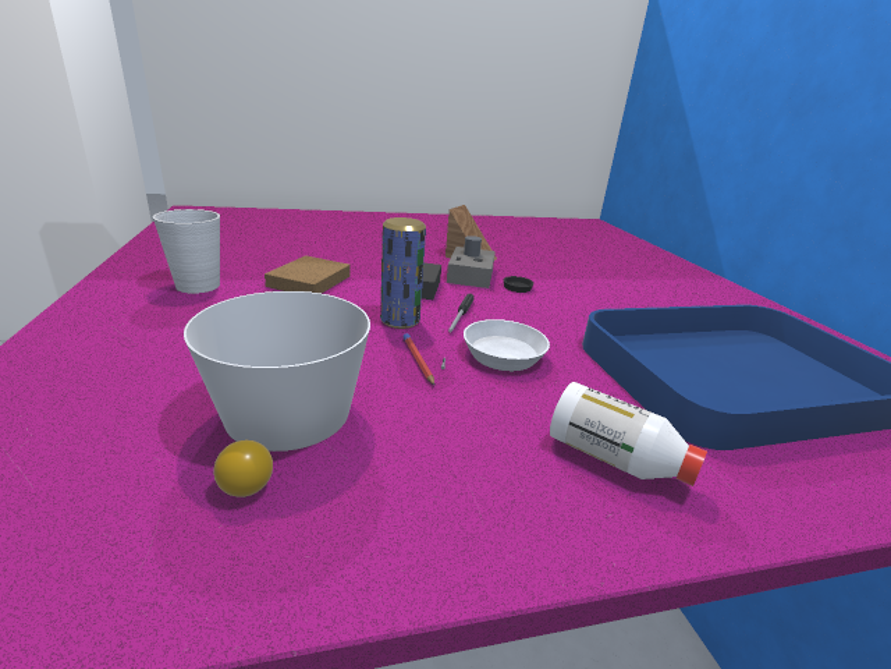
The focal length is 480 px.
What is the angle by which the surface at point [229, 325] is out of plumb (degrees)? 12
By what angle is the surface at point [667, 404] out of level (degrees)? 90
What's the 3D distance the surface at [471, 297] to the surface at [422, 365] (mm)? 211
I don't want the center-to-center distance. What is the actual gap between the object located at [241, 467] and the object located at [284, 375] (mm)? 18
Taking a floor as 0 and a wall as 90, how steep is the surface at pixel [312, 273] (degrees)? 0
